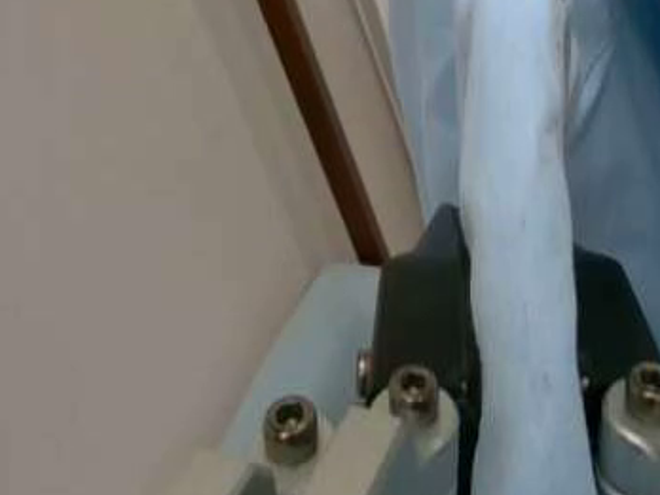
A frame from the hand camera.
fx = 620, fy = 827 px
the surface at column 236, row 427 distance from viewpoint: 74 cm.
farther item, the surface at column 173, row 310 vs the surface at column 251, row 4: The surface at column 251, row 4.
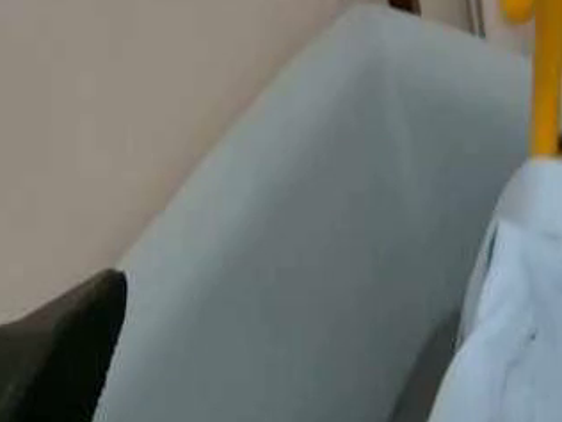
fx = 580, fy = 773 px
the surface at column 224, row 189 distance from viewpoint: 65 cm.
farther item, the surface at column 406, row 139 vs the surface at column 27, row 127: The surface at column 406, row 139.
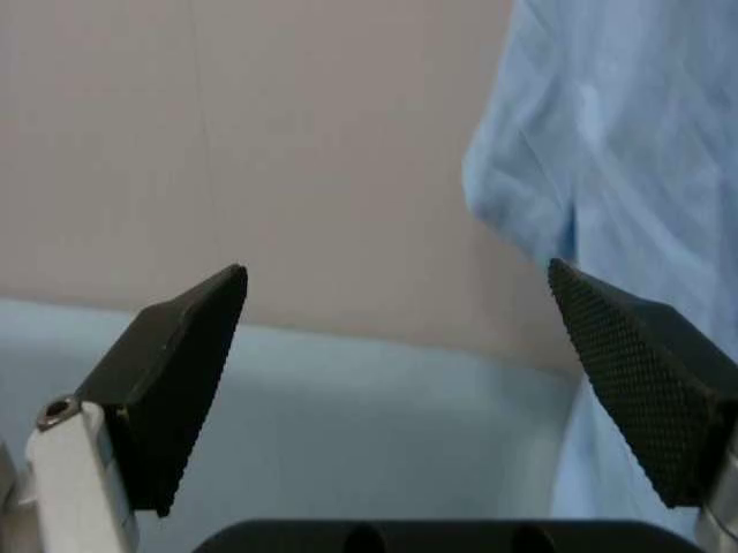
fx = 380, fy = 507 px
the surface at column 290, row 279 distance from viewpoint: 66 cm.
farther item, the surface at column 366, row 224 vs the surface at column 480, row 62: The surface at column 366, row 224.
